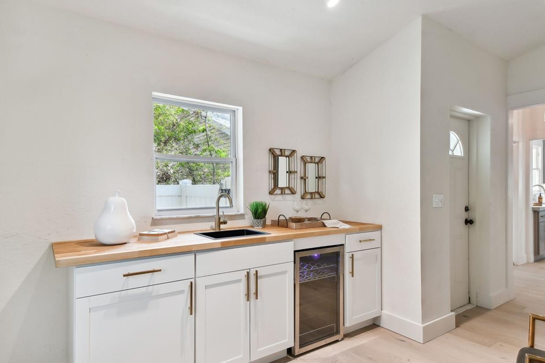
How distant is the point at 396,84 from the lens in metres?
2.93

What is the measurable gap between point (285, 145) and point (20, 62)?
216 centimetres

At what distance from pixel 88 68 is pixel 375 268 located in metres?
2.88

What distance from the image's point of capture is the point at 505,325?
9.87ft

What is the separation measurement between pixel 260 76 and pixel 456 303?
319cm

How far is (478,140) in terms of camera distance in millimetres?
3551

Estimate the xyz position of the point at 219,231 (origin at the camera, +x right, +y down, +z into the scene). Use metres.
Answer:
(-0.44, 0.41, 2.64)

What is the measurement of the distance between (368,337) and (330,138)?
207 centimetres

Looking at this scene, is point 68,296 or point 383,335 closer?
point 68,296

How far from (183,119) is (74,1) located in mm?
1066

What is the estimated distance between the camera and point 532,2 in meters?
2.74

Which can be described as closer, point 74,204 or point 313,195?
point 74,204

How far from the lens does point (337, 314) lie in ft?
8.95

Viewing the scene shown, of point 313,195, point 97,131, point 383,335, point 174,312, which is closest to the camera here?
point 174,312

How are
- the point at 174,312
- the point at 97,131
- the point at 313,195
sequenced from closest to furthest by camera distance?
the point at 174,312 → the point at 97,131 → the point at 313,195

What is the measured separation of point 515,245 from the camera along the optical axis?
5.39 meters

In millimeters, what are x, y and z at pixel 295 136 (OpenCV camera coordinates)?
(243, -466, 3348)

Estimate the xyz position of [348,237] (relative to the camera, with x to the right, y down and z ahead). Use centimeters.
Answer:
(68, 50, 281)

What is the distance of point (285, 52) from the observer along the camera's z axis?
3014mm

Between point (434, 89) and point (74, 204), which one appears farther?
point (434, 89)

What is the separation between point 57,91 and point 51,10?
541 mm

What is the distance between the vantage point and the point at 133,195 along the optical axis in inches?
94.9

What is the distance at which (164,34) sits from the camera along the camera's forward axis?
255 cm
